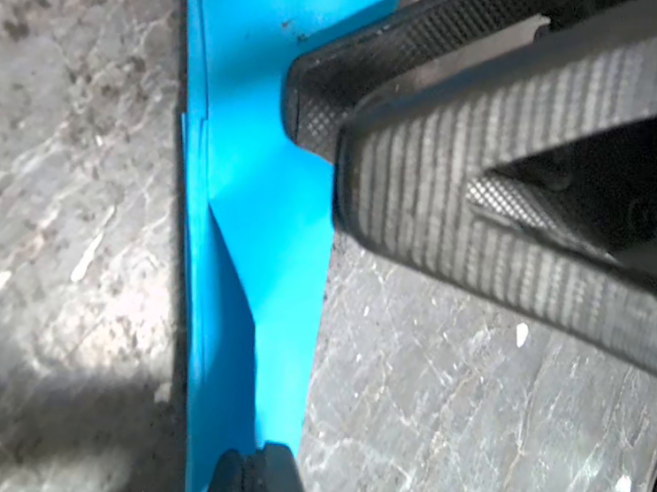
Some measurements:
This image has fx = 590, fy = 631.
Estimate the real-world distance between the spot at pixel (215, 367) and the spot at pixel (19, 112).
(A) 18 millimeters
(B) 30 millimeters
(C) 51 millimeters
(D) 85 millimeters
C

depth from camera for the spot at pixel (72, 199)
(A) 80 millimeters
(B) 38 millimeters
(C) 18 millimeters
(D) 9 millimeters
A

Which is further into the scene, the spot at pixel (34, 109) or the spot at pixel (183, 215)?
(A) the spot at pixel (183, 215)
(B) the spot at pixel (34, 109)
A

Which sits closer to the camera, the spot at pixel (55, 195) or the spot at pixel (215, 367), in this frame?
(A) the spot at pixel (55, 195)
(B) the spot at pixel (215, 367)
A

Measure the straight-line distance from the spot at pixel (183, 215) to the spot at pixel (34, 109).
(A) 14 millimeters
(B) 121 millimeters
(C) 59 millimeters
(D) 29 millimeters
D

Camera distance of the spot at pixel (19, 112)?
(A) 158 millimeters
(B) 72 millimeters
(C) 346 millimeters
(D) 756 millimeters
B

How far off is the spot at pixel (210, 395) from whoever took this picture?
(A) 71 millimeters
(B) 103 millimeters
B

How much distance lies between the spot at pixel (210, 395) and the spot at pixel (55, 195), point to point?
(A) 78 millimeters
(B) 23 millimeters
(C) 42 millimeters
C

